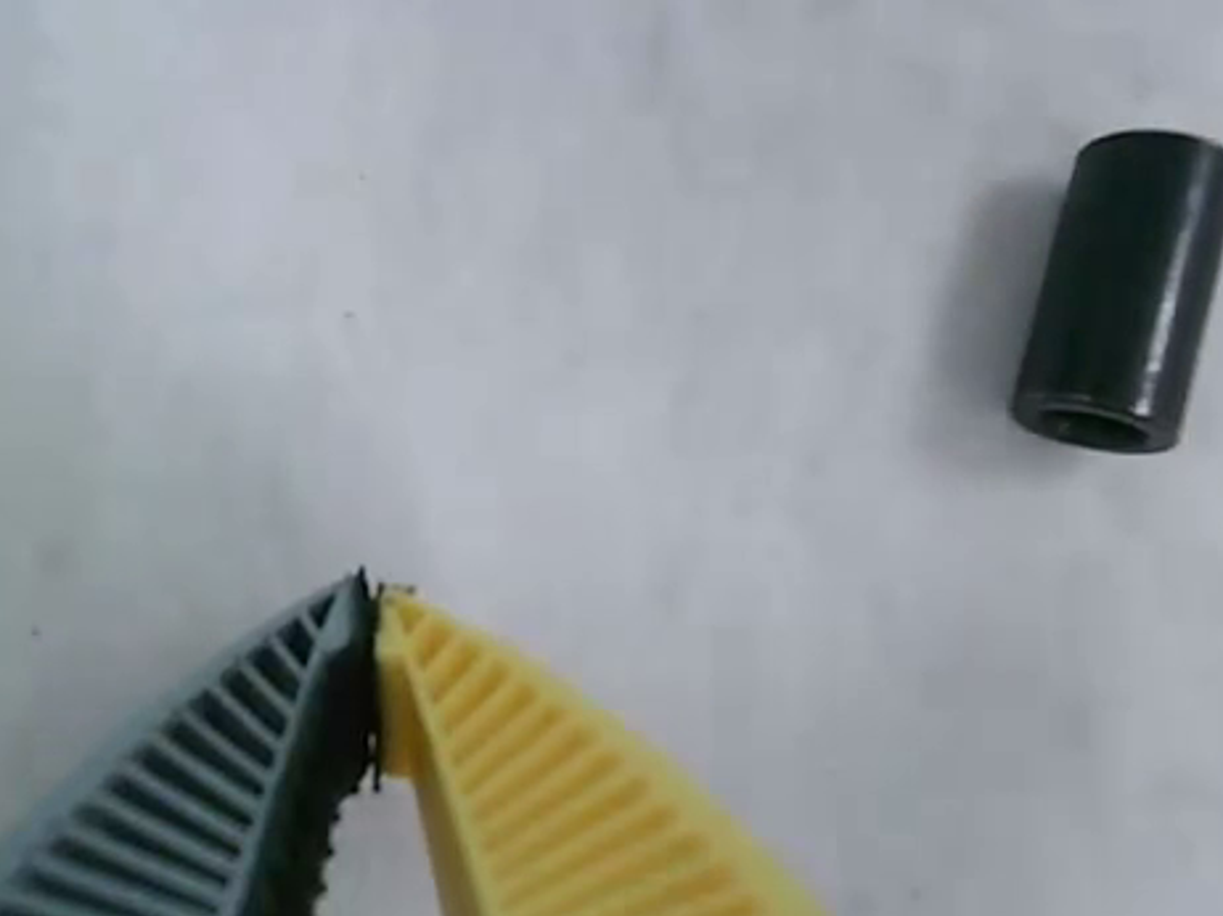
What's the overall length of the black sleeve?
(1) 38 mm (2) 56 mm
1
